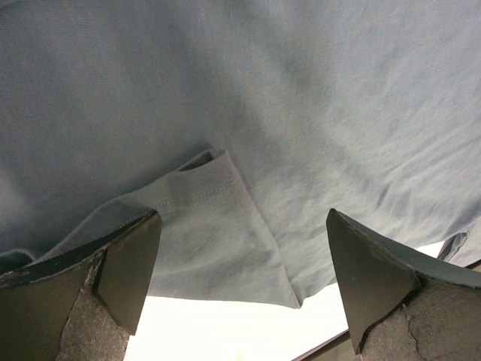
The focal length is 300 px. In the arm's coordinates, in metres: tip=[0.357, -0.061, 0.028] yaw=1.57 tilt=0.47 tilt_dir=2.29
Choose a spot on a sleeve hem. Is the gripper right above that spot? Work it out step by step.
Sleeve hem: pixel (203, 191)
Where the gripper would land: (230, 199)
Error right in the picture ≈ -0.015 m
Error up in the picture ≈ 0.010 m
Picture right, in the arm's axes = (cos(yaw), sin(yaw)) = (cos(1.57), sin(1.57)) = (0.001, 1.000)
Picture up, in the arm's axes = (-sin(yaw), cos(yaw)) = (-1.000, 0.001)
Move = error right · picture right + error up · picture up = -0.015 · (0.001, 1.000) + 0.010 · (-1.000, 0.001) = (-0.010, -0.015) m
New position = tip + move = (0.357, -0.061) + (-0.010, -0.015) = (0.347, -0.076) m
Length of the move = √((-0.010)² + (-0.015)²) = 0.018 m
Lined up (within 0.02 m)? 0.018 < 0.02, so yes
